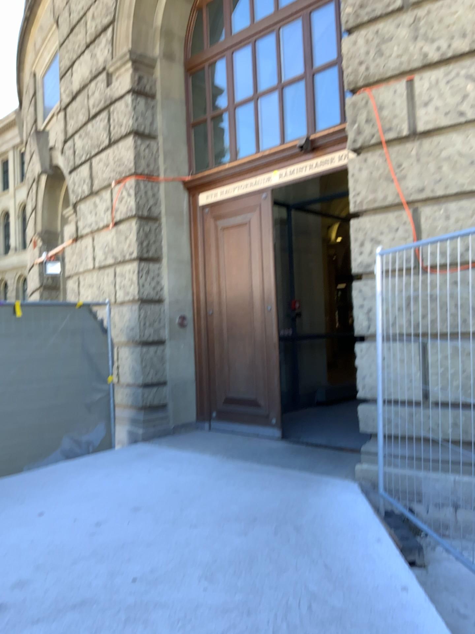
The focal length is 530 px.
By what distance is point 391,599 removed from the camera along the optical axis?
8.62 ft

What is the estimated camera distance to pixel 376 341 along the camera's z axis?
4035 millimetres

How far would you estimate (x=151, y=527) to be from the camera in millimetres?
3672

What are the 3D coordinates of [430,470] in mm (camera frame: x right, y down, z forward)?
(1406, 1137, 3908)

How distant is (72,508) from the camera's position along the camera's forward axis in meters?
4.12

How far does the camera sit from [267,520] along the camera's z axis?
3672 mm

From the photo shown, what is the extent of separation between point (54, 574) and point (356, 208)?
3362mm

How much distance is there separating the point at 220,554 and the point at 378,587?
95 cm

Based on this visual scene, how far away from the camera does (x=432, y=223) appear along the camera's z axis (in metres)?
3.98

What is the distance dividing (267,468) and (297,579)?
6.42 feet

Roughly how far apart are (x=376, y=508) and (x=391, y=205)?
7.53 ft

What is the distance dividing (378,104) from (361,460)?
2903 mm

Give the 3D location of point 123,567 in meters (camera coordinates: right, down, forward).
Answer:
(-0.67, 1.47, 3.11)

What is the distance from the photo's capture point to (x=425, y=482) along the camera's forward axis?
3.90 m

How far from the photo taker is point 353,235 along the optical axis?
438cm

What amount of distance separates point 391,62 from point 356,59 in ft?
0.99

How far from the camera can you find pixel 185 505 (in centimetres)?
405

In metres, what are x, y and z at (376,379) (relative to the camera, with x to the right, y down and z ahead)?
(1.05, 0.49, 4.07)
